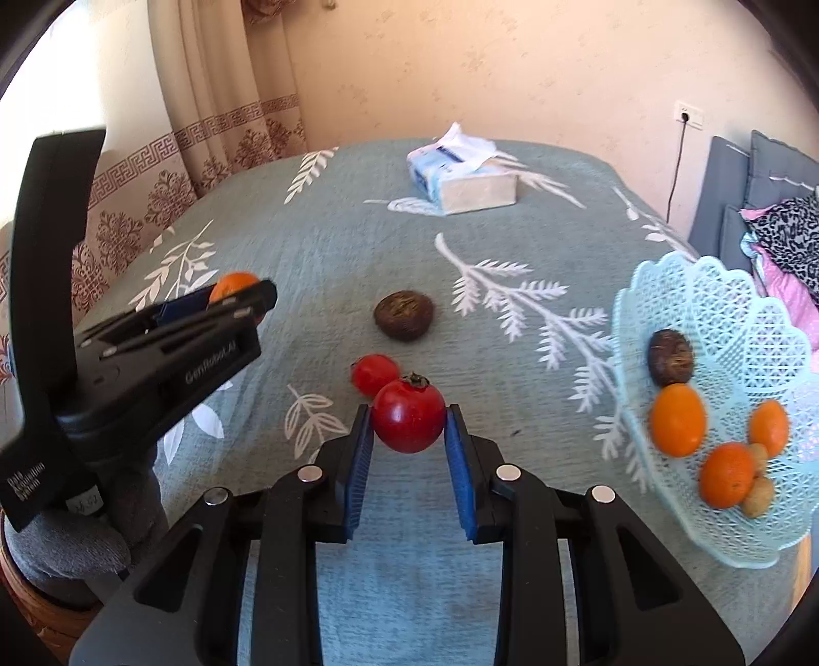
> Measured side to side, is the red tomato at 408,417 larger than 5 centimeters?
No.
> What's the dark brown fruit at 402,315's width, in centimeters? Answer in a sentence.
The dark brown fruit at 402,315 measures 4.0 centimeters across.
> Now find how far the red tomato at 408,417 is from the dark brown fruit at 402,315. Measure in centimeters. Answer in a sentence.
The direct distance between the dark brown fruit at 402,315 and the red tomato at 408,417 works out to 10.5 centimeters.
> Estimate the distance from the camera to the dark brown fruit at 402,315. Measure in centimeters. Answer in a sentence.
The image puts the dark brown fruit at 402,315 at a depth of 20.7 centimeters.
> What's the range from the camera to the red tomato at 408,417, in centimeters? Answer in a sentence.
From the lens, the red tomato at 408,417 is about 11.1 centimeters away.
